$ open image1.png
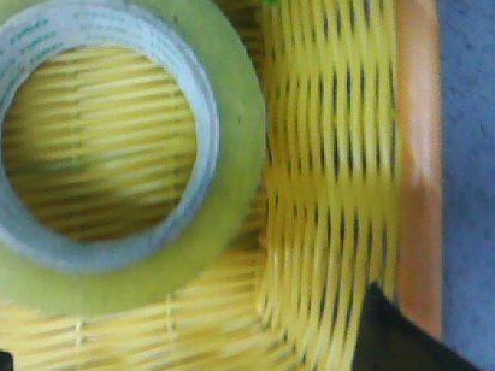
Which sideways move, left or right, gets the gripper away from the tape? right
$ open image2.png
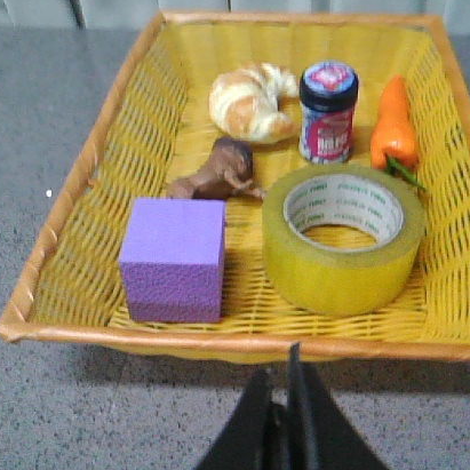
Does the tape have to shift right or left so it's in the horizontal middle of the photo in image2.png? left
